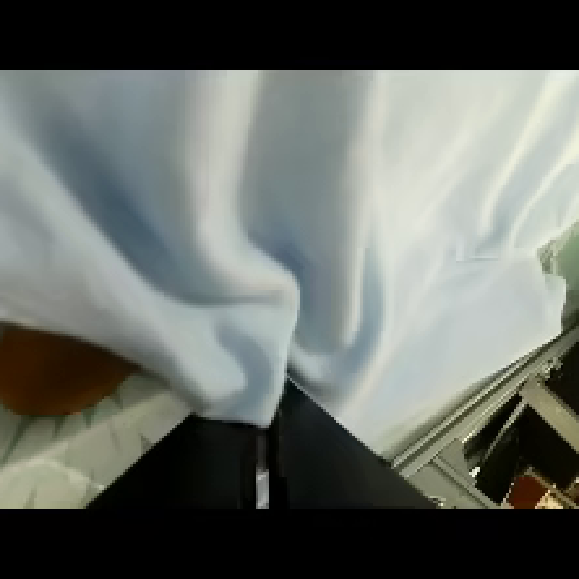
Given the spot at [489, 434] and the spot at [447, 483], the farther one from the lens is the spot at [489, 434].
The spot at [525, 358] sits 20.3 inches from the camera.
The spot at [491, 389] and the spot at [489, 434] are 5.5 inches apart.
